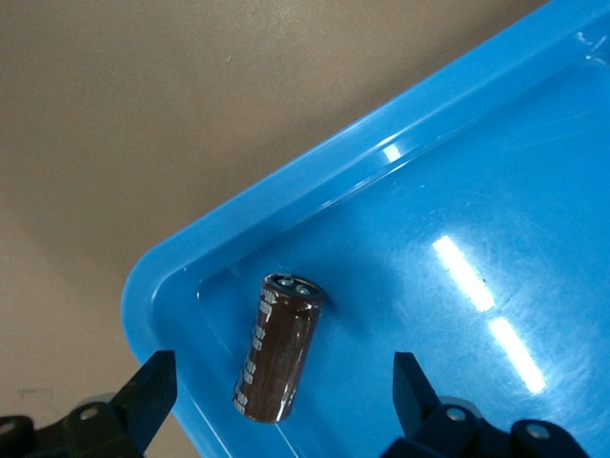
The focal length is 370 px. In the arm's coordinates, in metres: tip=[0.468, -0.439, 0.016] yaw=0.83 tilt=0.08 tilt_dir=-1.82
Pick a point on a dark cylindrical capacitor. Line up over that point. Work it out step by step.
Dark cylindrical capacitor: pixel (291, 301)
Spot straight below the gripper: (284, 372)
Gap right in the picture: about 0.005 m
Gap up in the picture: about 0.036 m
Picture right, in the arm's axes = (cos(yaw), sin(yaw)) = (cos(0.83), sin(0.83)) = (0.675, 0.738)
Picture up, in the arm's axes = (-sin(yaw), cos(yaw)) = (-0.738, 0.675)
Move = gap right * picture right + gap up * picture up = 0.005 * (0.675, 0.738) + 0.036 * (-0.738, 0.675) = (-0.023, 0.028) m
New position = tip + move = (0.468, -0.439) + (-0.023, 0.028) = (0.445, -0.411) m
Distance to move = sqrt((-0.023)^2 + 0.028^2) = 0.036 m
Lined up already (within 0.02 m)? 0.036 >= 0.02, so no
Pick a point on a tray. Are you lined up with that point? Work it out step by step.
Tray: pixel (448, 219)
Spot straight below the gripper: (284, 372)
Gap right in the picture: about 0.075 m
Gap up in the picture: about 0.066 m
Picture right, in the arm's axes = (cos(yaw), sin(yaw)) = (cos(0.83), sin(0.83)) = (0.675, 0.738)
Picture up, in the arm's axes = (-sin(yaw), cos(yaw)) = (-0.738, 0.675)
Move = gap right * picture right + gap up * picture up = 0.075 * (0.675, 0.738) + 0.066 * (-0.738, 0.675) = (0.002, 0.100) m
New position = tip + move = (0.468, -0.439) + (0.002, 0.100) = (0.470, -0.339) m
Distance to move = sqrt(0.002^2 + 0.100^2) = 0.100 m
Lined up (within 0.02 m)? 0.100 >= 0.02, so no
